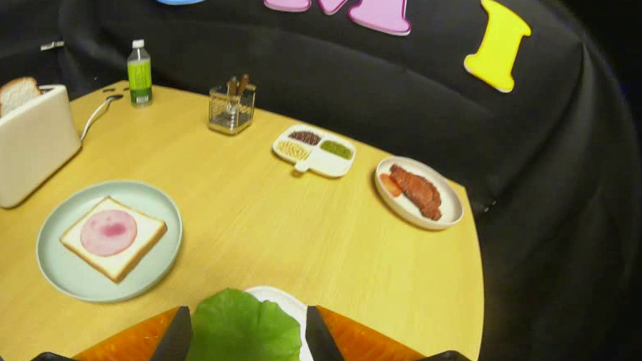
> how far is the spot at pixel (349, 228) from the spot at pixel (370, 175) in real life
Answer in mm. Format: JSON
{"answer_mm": 174}
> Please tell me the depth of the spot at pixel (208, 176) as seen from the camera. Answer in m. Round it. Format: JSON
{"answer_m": 0.42}
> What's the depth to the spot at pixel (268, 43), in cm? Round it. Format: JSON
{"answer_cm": 59}
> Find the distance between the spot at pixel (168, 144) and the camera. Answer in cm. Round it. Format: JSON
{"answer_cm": 47}
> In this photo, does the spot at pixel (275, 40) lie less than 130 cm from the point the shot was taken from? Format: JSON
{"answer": true}
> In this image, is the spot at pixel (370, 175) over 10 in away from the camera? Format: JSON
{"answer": true}
